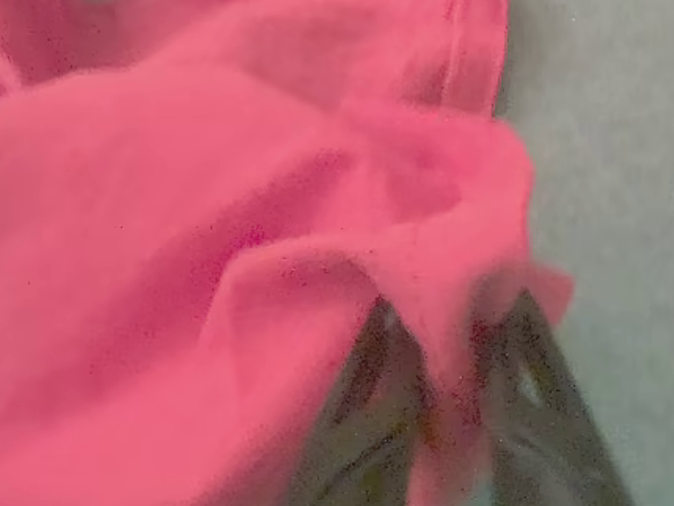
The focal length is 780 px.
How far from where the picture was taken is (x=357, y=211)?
13.9 cm

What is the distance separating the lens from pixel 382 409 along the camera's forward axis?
8.7 cm

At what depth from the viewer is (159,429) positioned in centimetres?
14.5

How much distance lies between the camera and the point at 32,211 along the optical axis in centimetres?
16.5

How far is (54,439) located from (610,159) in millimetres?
161

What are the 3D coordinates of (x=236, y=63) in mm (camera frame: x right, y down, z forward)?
(-26, -50, 211)

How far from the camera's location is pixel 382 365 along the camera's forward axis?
0.316 ft

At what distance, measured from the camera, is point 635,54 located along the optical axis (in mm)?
241

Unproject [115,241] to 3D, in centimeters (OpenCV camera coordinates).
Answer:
(-4.2, -0.2, 15.7)

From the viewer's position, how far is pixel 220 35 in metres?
0.22

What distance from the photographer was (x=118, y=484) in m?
0.14

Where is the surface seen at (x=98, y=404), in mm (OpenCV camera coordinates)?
(-46, 29, 157)

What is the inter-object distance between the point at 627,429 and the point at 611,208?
0.209 feet

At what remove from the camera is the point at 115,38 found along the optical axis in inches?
9.65
